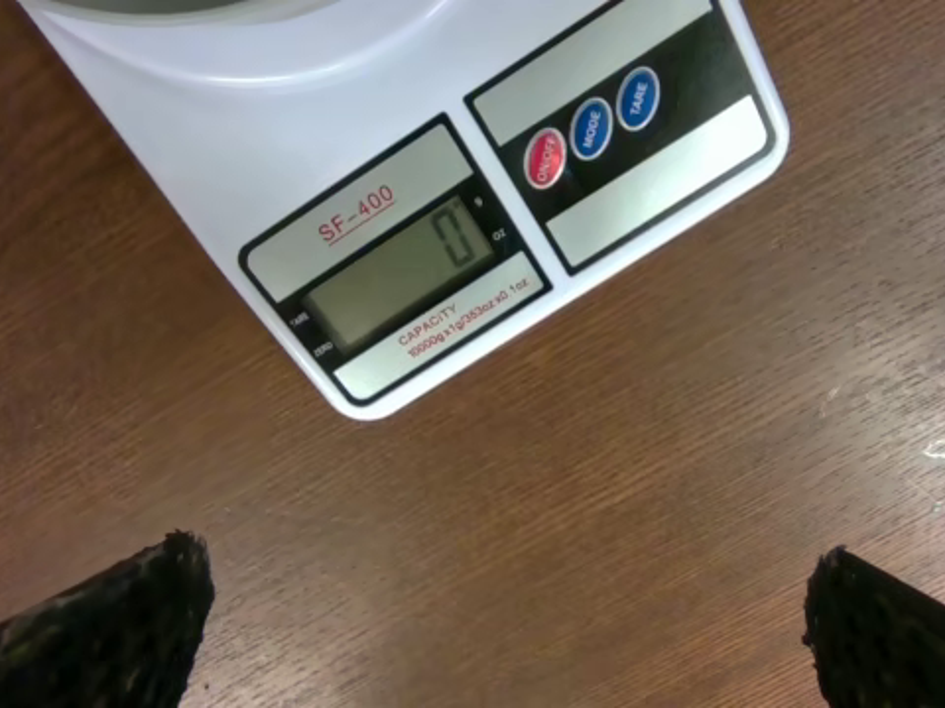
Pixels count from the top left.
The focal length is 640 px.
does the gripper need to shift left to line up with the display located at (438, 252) Yep
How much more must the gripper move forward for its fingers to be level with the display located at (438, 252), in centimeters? Around 10.0 cm to go.
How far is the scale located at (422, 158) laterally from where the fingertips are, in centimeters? 2.5 cm left, more or less.
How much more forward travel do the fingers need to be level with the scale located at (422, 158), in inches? Around 4.0 in to go.
